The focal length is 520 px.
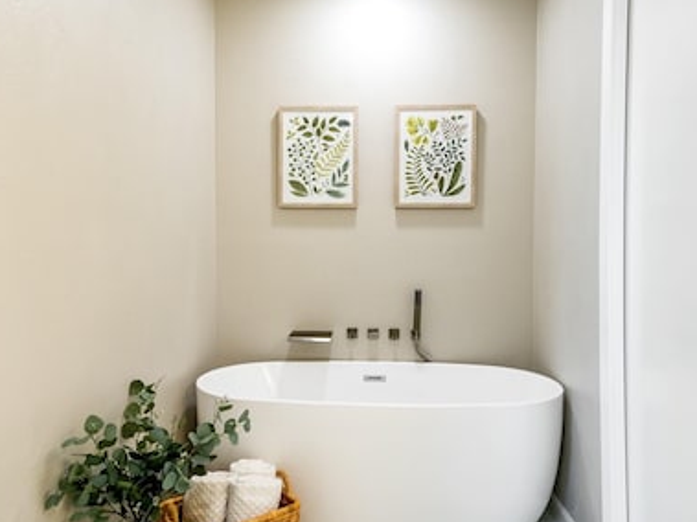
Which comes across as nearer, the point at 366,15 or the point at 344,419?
the point at 344,419

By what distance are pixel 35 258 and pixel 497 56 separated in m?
2.36

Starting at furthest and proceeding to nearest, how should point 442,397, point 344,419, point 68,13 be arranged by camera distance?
point 442,397, point 344,419, point 68,13

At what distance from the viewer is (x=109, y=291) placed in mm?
1674

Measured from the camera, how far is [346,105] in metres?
2.78

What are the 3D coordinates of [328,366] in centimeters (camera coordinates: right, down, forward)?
(-10, 55, 274)

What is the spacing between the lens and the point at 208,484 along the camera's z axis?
1727 mm

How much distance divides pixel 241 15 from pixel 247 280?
142 cm

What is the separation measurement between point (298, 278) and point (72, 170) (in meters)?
1.48

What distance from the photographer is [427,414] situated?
1917mm

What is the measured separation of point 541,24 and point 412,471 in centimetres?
222

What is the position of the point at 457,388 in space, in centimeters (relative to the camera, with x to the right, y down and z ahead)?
(55, 65, 265)

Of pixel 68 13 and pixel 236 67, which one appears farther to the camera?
pixel 236 67

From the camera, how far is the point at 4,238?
46.9 inches

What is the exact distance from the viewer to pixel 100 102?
1.61 metres

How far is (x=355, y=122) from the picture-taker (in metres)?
2.76

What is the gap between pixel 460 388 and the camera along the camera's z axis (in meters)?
2.65

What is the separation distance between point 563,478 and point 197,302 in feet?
6.06

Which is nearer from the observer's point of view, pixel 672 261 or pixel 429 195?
pixel 672 261

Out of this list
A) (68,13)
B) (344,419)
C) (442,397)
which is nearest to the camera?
(68,13)

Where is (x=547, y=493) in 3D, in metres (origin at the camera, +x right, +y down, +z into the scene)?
(0.78, 0.92, 2.05)

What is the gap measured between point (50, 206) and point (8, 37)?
40cm

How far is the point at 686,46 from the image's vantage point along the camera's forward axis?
1.47 metres
